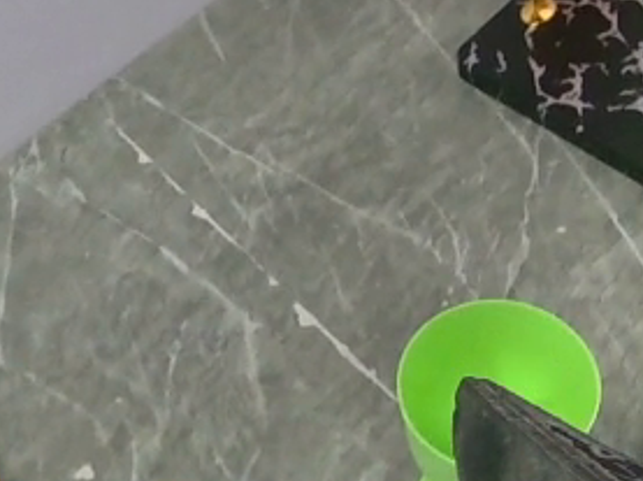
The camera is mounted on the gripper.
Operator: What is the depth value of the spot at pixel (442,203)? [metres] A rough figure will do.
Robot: About 0.65 metres.
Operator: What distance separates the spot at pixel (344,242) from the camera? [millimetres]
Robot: Estimated at 639 millimetres.
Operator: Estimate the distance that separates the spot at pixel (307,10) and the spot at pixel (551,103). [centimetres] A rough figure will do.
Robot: Just about 22 centimetres.
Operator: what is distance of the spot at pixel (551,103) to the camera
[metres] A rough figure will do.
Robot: Somewhere near 0.66 metres.
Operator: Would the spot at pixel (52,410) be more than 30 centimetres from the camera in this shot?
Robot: Yes.
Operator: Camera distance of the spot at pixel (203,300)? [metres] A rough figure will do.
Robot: 0.63 metres or so.
